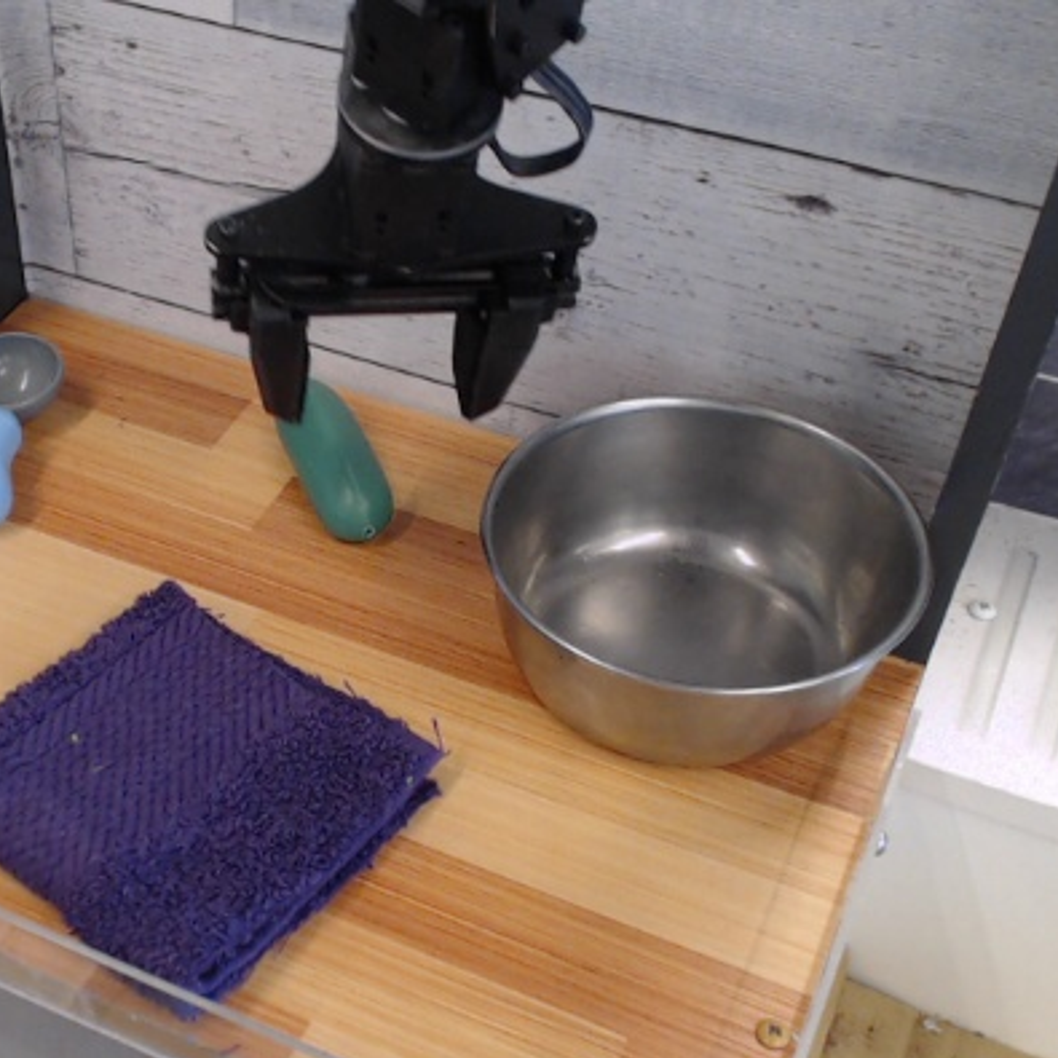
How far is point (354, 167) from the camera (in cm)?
40.7
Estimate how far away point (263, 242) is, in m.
0.42
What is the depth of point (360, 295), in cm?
44.2
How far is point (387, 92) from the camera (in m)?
0.38
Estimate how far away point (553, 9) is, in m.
0.37
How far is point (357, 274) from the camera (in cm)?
44.3
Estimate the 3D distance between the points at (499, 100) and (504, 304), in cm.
6.4
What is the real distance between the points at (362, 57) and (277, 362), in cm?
9.5
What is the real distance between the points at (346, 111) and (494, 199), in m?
0.07
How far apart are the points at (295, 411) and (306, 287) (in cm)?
4.2
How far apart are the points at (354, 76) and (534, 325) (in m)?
0.09
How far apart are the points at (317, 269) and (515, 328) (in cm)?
5.6
